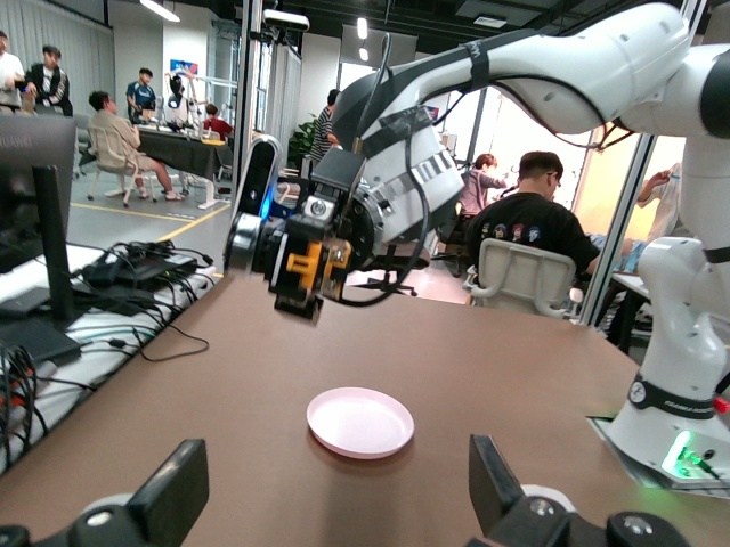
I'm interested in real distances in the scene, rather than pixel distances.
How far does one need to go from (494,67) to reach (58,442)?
2.556ft

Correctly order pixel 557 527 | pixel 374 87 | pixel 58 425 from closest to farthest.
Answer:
pixel 557 527 → pixel 374 87 → pixel 58 425

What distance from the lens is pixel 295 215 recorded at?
1.298 ft

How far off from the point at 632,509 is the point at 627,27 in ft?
2.25

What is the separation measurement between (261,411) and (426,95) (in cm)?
59.7

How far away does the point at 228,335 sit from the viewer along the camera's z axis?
105.3cm

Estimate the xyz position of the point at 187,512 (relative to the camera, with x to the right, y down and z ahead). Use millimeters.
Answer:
(-55, 71, 134)

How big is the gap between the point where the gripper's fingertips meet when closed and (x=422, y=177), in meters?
0.36

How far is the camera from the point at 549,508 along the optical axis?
10.3 cm

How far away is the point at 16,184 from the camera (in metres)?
0.94

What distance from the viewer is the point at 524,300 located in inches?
85.55

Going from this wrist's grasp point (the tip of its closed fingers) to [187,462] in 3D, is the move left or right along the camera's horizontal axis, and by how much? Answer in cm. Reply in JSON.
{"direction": "left", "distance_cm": 4.5}

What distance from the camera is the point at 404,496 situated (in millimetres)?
649

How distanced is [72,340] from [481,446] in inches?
40.00

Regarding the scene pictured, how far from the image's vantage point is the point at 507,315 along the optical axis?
150.6 cm

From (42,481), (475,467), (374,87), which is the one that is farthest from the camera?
(42,481)

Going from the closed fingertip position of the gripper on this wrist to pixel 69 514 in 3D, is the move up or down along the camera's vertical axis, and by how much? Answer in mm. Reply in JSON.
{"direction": "down", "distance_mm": 228}

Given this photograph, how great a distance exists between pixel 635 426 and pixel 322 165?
74.3 cm

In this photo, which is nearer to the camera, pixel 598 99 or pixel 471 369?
pixel 598 99

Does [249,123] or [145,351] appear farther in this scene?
[249,123]

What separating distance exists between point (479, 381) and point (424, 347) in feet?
0.61

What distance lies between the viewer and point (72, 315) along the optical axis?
3.381 ft

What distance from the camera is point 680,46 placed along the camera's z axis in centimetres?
48.3

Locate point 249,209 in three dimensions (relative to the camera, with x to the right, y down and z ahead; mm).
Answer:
(-120, -70, 444)

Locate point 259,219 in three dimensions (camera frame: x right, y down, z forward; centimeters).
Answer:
(-10.5, -5.7, 42.7)

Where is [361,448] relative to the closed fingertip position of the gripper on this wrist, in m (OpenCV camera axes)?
(-0.002, 0.217, 0.560)
